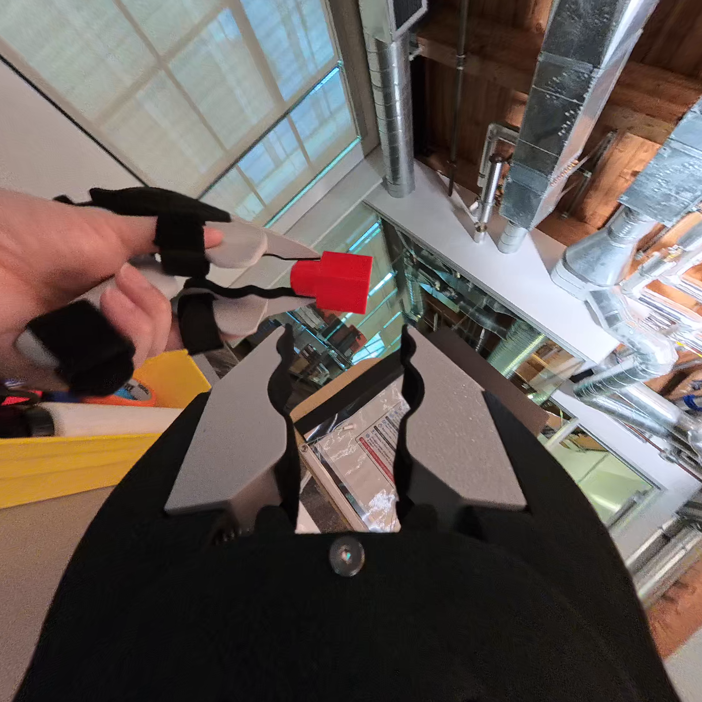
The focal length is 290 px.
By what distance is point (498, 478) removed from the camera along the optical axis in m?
0.067

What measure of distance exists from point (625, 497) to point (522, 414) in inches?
166.54

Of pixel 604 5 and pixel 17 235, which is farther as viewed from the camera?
pixel 604 5

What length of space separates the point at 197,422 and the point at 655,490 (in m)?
4.694

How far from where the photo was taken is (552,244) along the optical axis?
2788 mm

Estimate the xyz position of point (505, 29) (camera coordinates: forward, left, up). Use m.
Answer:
(2.097, -1.100, 2.287)

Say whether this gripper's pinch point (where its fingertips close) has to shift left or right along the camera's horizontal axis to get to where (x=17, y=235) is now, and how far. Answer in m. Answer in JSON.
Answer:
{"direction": "left", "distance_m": 0.129}

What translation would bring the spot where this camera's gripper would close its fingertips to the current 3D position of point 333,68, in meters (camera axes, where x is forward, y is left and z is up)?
(2.562, 0.162, 2.591)

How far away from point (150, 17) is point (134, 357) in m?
2.926

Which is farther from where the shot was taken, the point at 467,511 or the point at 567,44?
the point at 567,44

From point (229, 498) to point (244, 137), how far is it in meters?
3.344

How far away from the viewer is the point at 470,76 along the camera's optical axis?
2582 millimetres

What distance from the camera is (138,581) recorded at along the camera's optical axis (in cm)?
5.1

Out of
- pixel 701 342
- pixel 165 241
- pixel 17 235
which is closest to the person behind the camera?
pixel 17 235

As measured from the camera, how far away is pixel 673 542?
3.296 metres

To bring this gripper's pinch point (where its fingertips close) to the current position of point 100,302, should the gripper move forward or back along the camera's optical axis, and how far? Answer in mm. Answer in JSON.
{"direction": "back", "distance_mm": 29}

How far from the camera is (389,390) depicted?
540 millimetres

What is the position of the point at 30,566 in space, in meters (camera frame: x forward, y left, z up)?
(0.234, 0.254, -0.171)

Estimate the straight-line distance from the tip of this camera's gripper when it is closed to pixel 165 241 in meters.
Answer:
0.105

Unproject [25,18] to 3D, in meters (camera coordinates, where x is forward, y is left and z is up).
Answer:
(1.559, 1.722, 1.762)

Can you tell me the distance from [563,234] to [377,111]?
2.068 meters

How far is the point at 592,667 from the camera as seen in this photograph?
0.039m

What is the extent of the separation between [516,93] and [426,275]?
2.363 meters

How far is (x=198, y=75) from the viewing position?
2.158 metres

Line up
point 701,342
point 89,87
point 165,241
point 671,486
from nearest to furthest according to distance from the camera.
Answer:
point 165,241, point 89,87, point 701,342, point 671,486

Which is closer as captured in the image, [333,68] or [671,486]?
[333,68]

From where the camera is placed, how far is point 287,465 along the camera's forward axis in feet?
0.236
